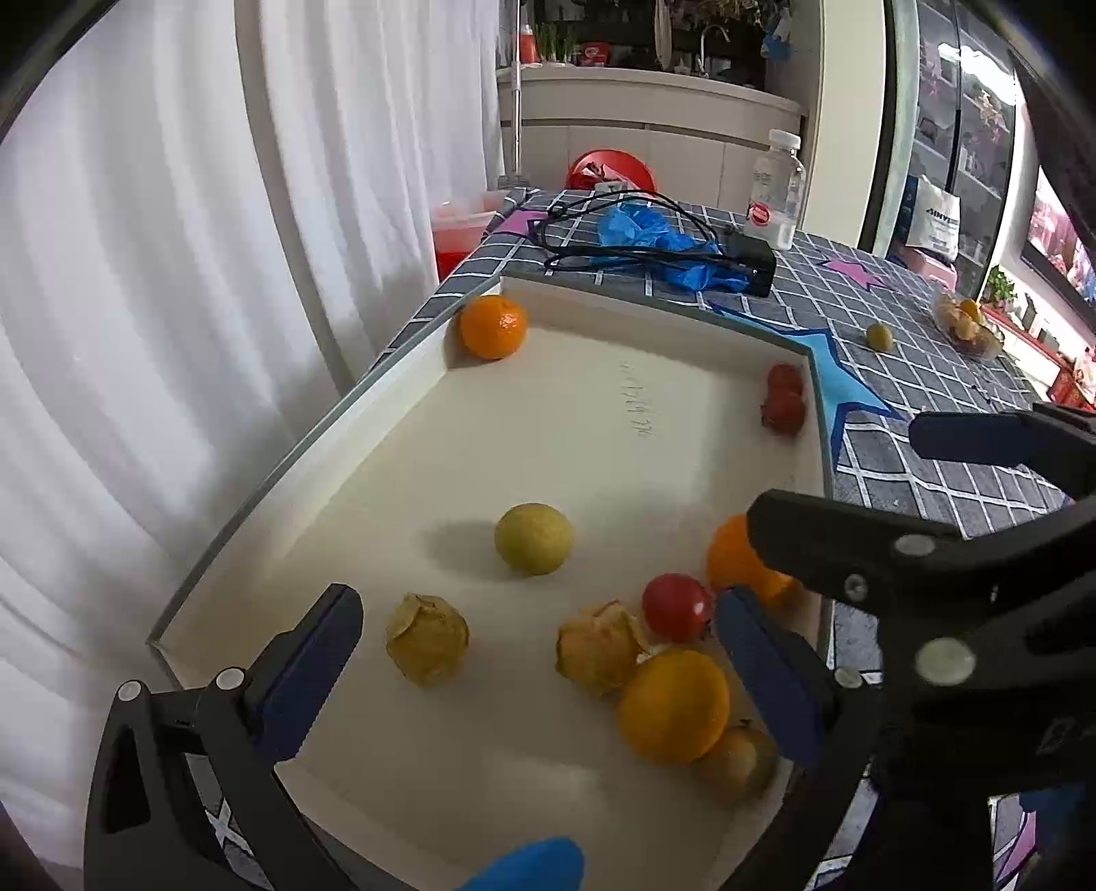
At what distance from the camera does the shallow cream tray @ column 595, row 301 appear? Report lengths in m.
0.246 meters.

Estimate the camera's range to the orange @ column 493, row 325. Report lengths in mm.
225 millimeters.

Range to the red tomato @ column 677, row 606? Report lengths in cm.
12.4 centimeters.

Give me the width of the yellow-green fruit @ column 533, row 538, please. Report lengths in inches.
1.1 inches.

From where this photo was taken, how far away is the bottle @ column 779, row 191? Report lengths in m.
0.360 meters.

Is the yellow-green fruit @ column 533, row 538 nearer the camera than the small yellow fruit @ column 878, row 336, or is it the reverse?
The yellow-green fruit.

